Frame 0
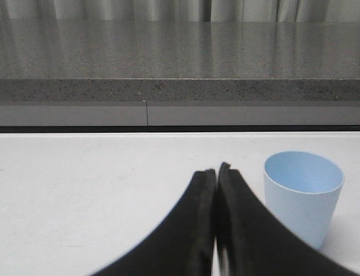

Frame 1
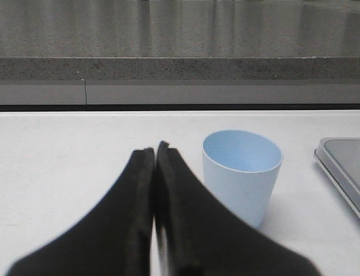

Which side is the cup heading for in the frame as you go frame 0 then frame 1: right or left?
left
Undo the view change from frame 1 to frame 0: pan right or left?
right
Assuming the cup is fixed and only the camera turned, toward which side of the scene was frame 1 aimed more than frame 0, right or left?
right
